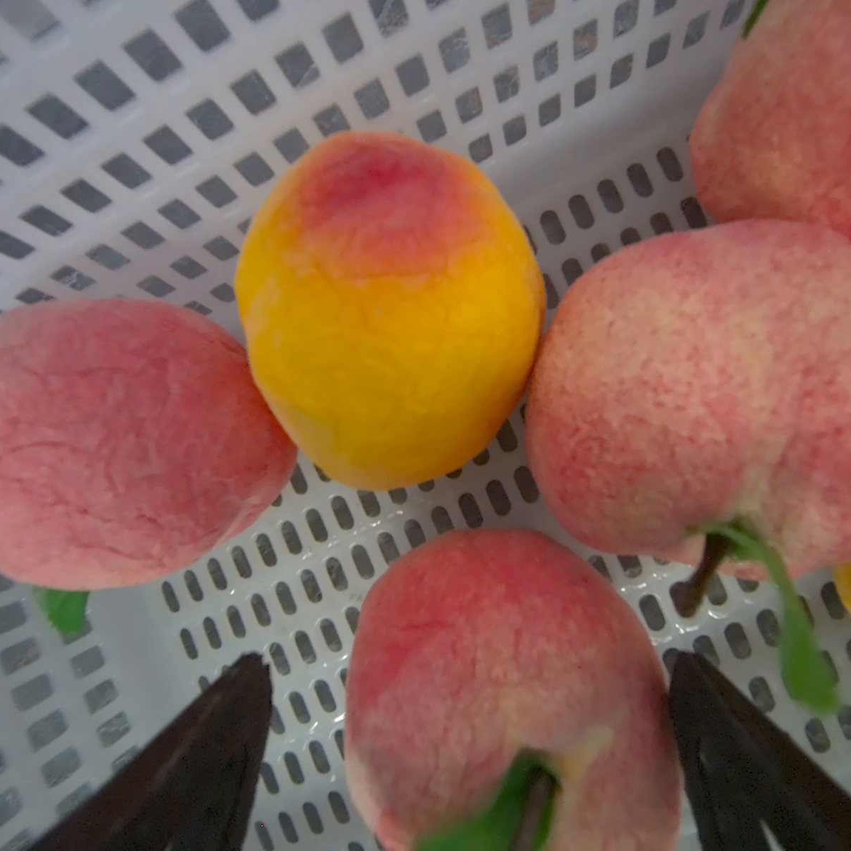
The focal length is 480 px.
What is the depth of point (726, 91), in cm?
10.2
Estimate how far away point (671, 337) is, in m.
0.077
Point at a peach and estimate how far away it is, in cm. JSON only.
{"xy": [503, 660], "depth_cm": 8.3}
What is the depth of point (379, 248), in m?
0.082
